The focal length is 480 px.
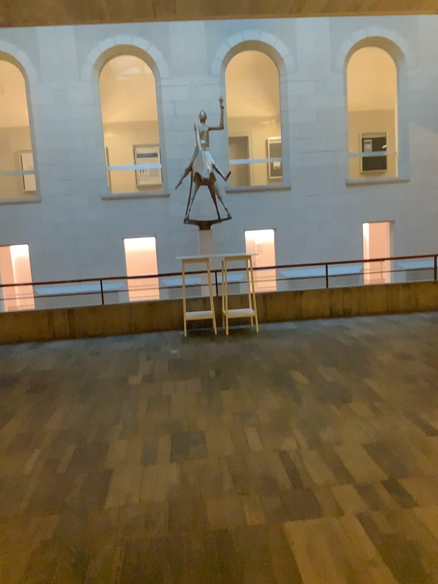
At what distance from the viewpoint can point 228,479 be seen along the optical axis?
9.94 feet

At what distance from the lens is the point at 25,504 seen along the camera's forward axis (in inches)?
114

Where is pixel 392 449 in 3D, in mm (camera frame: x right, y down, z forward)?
(1185, 1114, 3297)

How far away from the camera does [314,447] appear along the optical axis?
11.1 feet

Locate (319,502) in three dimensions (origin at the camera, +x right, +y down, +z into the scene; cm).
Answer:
(57, 122, 273)

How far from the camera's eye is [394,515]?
101 inches

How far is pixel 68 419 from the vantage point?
4160 mm

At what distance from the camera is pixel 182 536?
2.49 metres

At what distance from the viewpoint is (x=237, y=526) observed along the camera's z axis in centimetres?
255

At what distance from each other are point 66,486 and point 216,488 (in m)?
0.96

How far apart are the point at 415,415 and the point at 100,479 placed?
2425 mm

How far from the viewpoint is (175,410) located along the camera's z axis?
422 cm

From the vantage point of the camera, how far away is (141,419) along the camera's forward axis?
4.07 metres

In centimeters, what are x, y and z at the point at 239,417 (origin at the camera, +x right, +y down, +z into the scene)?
(18, 108, 398)

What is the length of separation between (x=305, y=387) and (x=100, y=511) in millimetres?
2381
